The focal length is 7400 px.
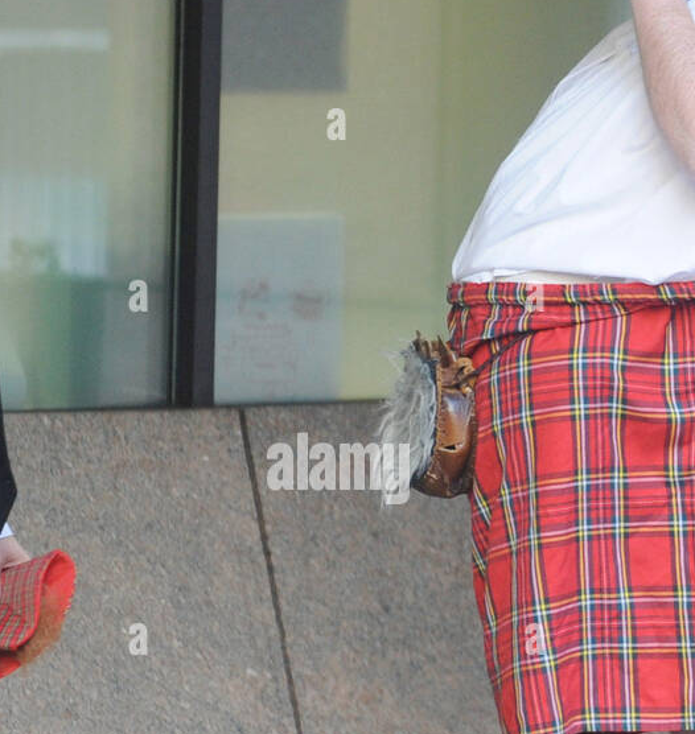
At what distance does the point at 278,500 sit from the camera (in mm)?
16841

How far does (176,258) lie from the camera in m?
17.2

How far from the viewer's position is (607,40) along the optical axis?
11.9m

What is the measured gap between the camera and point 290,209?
58.1ft

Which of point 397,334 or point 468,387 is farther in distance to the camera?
point 397,334

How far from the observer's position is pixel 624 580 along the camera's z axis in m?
11.4

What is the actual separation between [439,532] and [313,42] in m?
1.25

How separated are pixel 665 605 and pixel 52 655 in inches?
179

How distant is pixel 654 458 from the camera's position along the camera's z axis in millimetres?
11430

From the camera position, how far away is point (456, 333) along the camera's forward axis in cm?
1190

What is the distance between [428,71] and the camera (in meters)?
18.3

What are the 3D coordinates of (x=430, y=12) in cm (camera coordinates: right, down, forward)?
(20, -87, 1826)

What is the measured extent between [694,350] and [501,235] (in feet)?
1.38

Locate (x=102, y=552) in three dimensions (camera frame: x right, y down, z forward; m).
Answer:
(-0.53, 0.40, 16.13)

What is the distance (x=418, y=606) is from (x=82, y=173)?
1.29 meters

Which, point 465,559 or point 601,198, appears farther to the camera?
point 465,559

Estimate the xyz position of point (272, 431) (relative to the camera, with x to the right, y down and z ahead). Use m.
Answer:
(-0.17, 0.15, 16.97)

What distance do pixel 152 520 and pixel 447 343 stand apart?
4.28 metres

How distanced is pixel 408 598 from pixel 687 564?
585 centimetres

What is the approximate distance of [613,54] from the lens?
464 inches
